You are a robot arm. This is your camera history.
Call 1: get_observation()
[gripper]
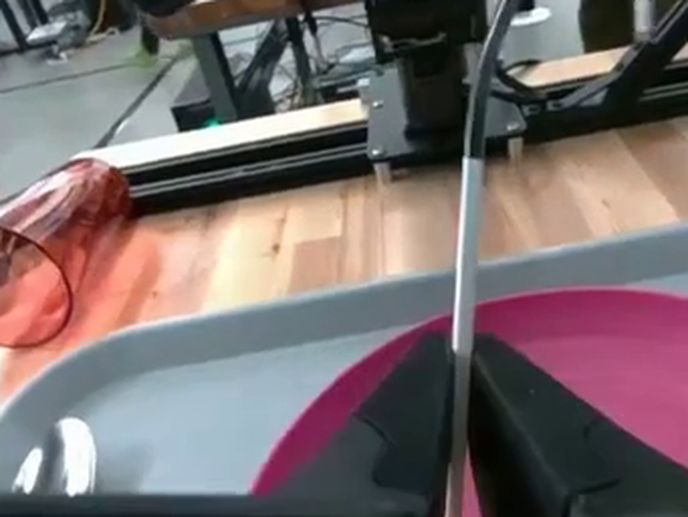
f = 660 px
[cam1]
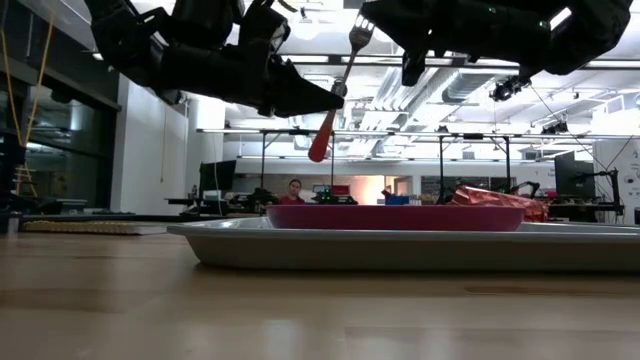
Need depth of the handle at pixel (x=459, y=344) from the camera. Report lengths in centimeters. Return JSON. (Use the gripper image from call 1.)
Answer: {"value_cm": 9.8}
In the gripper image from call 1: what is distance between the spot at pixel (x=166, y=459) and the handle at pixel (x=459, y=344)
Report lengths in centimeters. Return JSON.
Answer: {"value_cm": 26.5}
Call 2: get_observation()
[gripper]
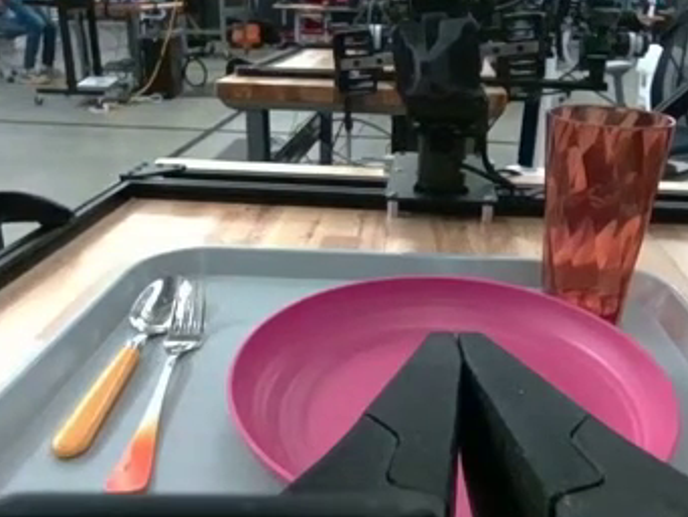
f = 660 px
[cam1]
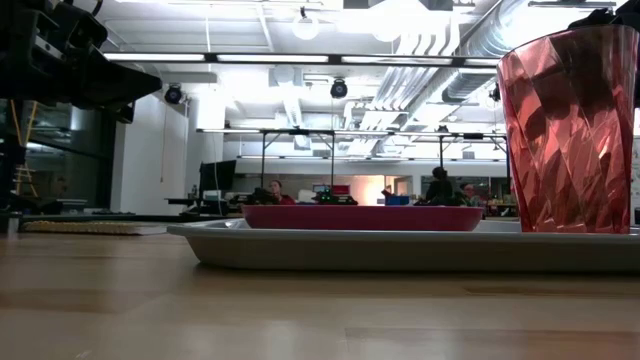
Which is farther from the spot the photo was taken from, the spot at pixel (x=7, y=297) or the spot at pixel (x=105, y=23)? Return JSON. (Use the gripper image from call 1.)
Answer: {"value": "spot at pixel (x=105, y=23)"}
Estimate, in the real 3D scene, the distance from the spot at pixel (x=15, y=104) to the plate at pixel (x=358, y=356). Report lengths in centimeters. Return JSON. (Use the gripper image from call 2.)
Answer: {"value_cm": 564.9}
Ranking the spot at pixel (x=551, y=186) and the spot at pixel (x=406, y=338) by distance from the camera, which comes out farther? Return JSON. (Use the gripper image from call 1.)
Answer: {"value": "spot at pixel (x=551, y=186)"}
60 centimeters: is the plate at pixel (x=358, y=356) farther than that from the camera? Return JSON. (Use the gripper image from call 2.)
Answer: {"value": false}
